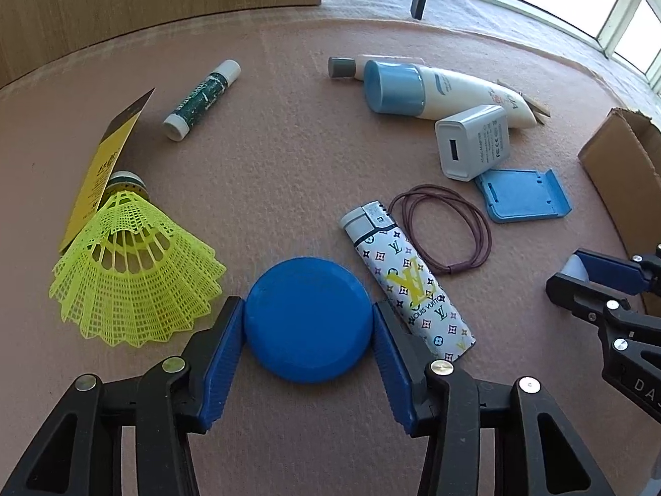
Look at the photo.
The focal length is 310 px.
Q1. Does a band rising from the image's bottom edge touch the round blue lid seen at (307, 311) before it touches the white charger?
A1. Yes.

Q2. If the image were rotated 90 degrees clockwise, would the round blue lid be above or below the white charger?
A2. Above.

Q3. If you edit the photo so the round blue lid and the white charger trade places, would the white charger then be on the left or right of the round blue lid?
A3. Left.

